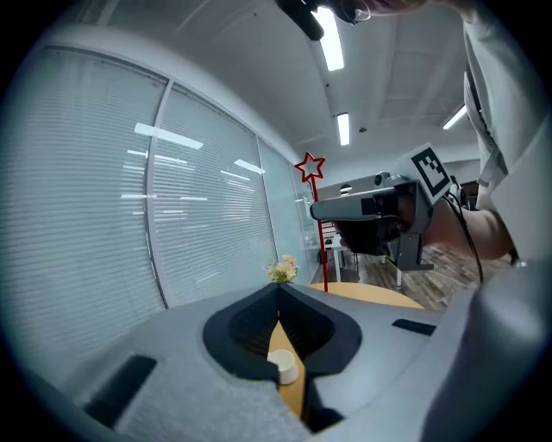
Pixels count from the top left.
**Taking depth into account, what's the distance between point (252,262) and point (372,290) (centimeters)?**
Just about 87.4 cm.

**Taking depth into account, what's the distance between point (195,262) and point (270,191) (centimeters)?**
Just about 109.2 cm.

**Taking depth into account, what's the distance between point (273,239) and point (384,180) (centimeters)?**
Just about 125.0 cm.

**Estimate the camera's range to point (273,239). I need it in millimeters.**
About 1361 mm from the camera.

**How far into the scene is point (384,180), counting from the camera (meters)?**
Around 0.152 m.

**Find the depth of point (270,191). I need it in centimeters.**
I'd estimate 148.4 cm.

